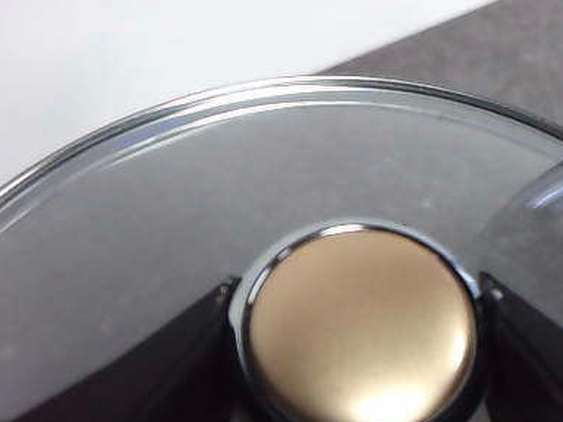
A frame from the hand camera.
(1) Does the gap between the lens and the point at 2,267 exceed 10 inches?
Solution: No
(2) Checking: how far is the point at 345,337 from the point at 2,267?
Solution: About 4.2 inches
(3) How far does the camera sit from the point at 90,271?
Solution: About 6.9 inches
